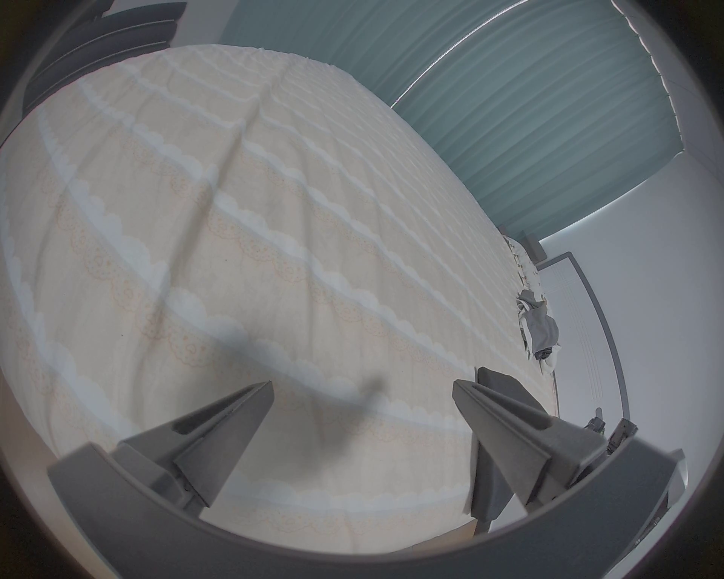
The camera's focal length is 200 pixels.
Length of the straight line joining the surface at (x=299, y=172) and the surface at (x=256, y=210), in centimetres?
7.6 cm
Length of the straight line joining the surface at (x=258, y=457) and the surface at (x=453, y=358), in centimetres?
22.8 cm
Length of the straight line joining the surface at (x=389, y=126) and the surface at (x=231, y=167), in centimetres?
62.8 cm
